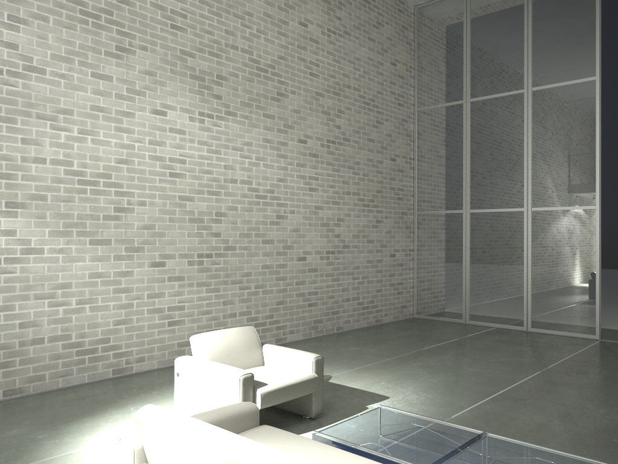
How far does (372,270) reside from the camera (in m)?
9.29

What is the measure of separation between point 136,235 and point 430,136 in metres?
6.16

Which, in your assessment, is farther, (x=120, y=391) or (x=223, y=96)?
(x=223, y=96)

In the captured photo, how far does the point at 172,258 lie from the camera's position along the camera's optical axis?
6306mm

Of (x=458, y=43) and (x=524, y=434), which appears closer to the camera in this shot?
(x=524, y=434)

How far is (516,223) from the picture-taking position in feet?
29.4

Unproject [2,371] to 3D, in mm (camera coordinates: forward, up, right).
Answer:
(4950, -1292, -2833)

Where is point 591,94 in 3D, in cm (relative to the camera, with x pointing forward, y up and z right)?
(822, 211, 434)

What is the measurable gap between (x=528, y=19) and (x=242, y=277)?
635cm

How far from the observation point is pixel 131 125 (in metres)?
5.92

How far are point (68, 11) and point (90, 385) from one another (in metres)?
3.80

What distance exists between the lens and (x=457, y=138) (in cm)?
970

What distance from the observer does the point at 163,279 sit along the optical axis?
20.4 feet

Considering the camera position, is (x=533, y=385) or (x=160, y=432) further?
(x=533, y=385)

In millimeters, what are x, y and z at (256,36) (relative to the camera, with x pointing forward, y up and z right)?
(7306, 2665, -713)

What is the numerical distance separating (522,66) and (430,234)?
329 cm

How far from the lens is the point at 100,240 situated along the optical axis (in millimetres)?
5652

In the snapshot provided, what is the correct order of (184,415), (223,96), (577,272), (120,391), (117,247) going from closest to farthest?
(184,415), (120,391), (117,247), (223,96), (577,272)

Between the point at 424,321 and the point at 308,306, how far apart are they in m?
2.85

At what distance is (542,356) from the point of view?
22.9 ft

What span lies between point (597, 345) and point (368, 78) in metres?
5.50

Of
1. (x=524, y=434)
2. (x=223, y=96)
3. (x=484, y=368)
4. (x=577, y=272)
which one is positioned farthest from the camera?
(x=577, y=272)

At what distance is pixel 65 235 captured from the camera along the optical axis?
5.38 metres
